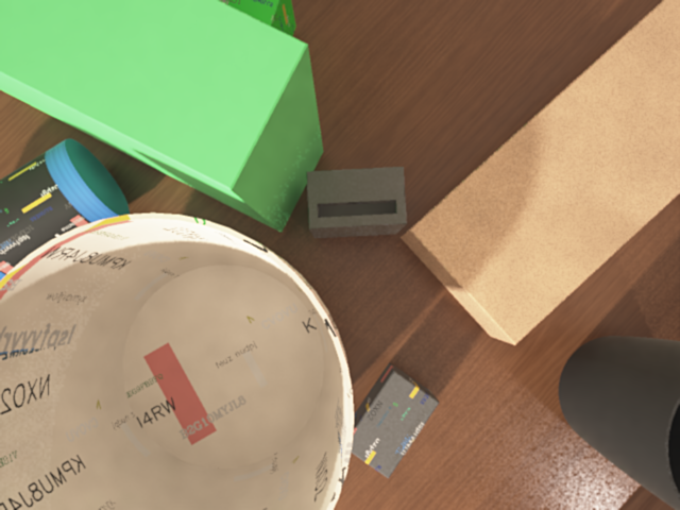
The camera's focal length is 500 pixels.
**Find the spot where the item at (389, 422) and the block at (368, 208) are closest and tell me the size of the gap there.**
9.5 cm

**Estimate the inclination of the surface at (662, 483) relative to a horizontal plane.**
89°

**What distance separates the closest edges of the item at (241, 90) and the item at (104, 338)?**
1.4 cm

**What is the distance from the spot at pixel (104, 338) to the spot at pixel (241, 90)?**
22.1 cm

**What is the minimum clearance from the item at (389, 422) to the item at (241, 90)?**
12.6 cm

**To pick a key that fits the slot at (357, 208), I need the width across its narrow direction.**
0.9 cm

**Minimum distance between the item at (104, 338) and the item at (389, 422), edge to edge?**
1.6 cm

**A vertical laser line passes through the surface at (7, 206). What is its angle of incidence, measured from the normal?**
3°

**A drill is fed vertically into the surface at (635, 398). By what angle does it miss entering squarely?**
89°

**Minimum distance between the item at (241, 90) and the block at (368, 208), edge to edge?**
0.6 cm

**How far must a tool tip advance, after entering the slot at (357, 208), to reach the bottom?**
1.0 cm

